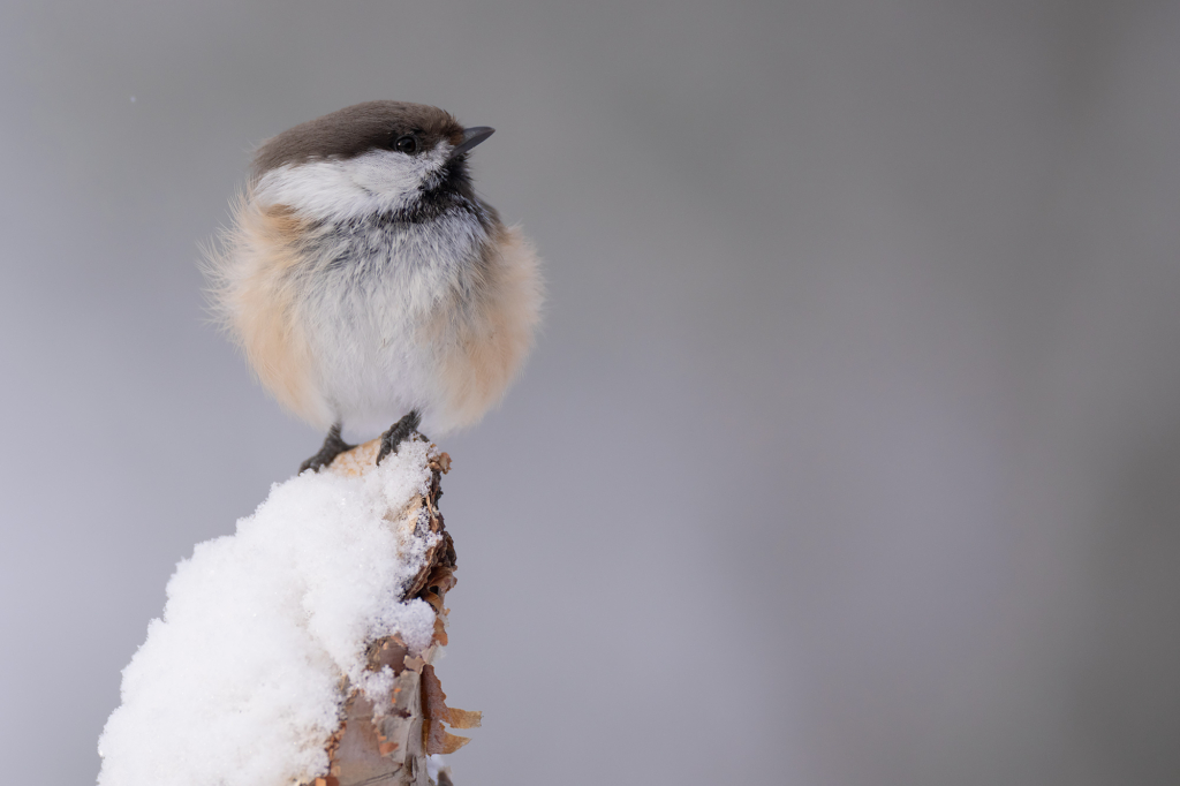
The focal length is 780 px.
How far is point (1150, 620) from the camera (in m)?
0.200
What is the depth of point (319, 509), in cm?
13.6
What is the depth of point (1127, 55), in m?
0.200
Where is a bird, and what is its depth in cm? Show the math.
Position in the image: (376, 278)
Edges: (318, 118), (432, 433)
Size in the image = √((432 - 318)² + (433 - 118)²) = 335 px
Actual size ≈ 6.3 cm
Depth = focal length · actual size / size in the image = 780 · 6.3 / 335 = 14.7 cm
